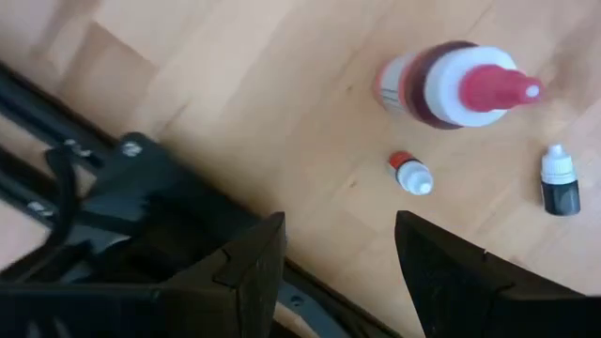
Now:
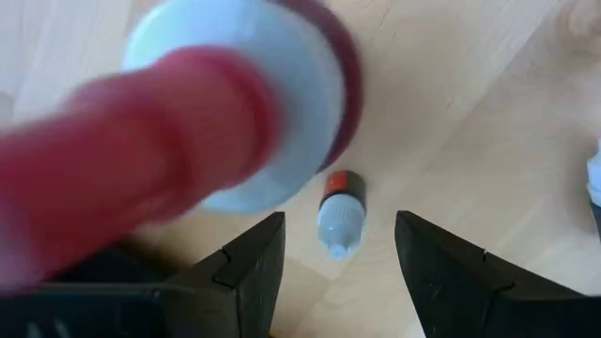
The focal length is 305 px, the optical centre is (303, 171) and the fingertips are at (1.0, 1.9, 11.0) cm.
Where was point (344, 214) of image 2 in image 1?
[419, 172]
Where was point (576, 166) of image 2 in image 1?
[536, 160]
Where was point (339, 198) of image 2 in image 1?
[412, 162]
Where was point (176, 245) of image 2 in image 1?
[263, 199]
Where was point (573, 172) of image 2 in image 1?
[534, 163]
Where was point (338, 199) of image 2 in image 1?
[412, 163]
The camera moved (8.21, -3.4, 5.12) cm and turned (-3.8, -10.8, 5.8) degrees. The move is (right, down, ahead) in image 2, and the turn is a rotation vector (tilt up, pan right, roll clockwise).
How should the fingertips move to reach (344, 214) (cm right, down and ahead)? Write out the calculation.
In image 1: (419, 172)
Lens distortion: small
With the camera's turn undone = (419, 172) rotated by (3.8, 10.8, -5.8) degrees = (490, 135)
Disparity in x = 490 - 344 = 146 px
Pixels from centre = 490 - 303 = 187 px
Depth = (focal length · move right - pixels from centre · move ahead) / disparity = (305 · 8.21 - 187 · 5.12) / 146 = (2504.05 - 957.44) / 146 = 1546.61 / 146 = 10.6 cm
Right of the camera = (x - centre x) · depth / focal length = (344 - 303) · 10.6 / 305 = 1.4 cm
Down from the camera = (y - centre y) · depth / focal length = (214 - 171) · 10.6 / 305 = 1.5 cm
Offset = (right, down, depth) - fingertips = (1.4, 1.5, 10.6) - (1.0, 1.9, 11.0) = (0.4, -0.4, -0.4) cm
Between the fingers? yes
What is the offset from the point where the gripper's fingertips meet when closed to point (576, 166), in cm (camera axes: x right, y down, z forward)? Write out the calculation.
In image 1: (536, 160)
Lens distortion: small
With the camera's turn undone = (536, 160) rotated by (3.8, 10.8, -5.8) degrees = (642, 104)
Disparity in x = 642 - 576 = 66 px
Pixels from centre = 642 - 303 = 339 px
Depth = (focal length · move right - pixels from centre · move ahead) / disparity = (305 · 8.21 - 339 · 5.12) / 66 = (2504.05 - 1735.68) / 66 = 768.37 / 66 = 11.6 cm
Right of the camera = (x - centre x) · depth / focal length = (576 - 303) · 11.6 / 305 = 10.4 cm
Down from the camera = (y - centre y) · depth / focal length = (166 - 171) · 11.6 / 305 = -0.2 cm
Offset = (right, down, depth) - fingertips = (10.4, -0.2, 11.6) - (1.0, 1.9, 11.0) = (9.4, -2.1, 0.6) cm
Between the fingers? no
